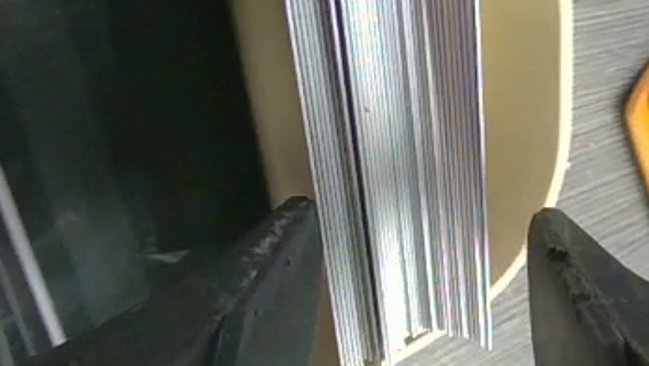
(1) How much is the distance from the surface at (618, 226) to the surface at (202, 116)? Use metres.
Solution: 0.200 metres
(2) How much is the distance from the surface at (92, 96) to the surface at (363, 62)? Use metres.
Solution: 0.049 metres
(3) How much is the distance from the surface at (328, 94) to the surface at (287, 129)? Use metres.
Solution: 0.013 metres
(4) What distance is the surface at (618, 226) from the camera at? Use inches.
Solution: 12.0 inches
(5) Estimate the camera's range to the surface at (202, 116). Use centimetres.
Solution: 16.4 centimetres
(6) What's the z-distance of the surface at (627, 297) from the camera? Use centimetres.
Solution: 9.0 centimetres
